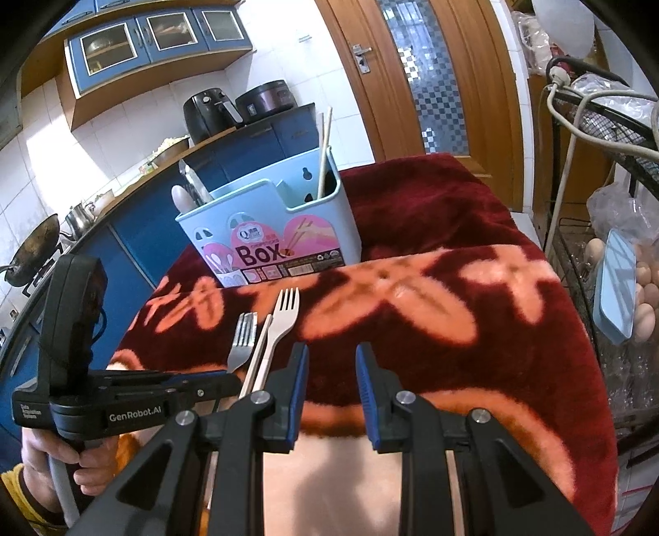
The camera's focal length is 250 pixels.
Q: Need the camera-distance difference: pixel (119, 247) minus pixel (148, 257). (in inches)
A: about -3.5in
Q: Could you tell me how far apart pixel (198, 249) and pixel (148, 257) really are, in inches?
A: about 20.7in
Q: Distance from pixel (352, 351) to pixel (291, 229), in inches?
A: about 5.0in
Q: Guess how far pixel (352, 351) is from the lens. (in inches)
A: about 7.0in
